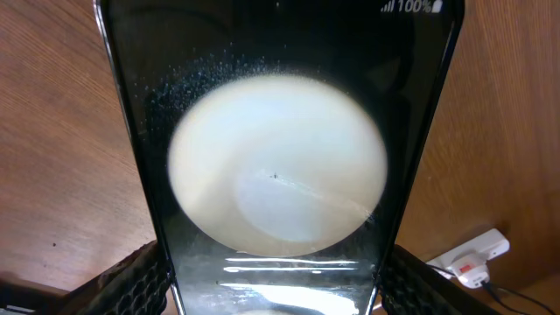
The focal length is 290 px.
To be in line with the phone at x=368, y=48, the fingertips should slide 0.02 m to the right.
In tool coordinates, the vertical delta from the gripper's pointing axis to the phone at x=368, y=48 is 0.07 m up.
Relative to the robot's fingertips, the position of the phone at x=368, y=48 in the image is higher.
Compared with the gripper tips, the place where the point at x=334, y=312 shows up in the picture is lower.
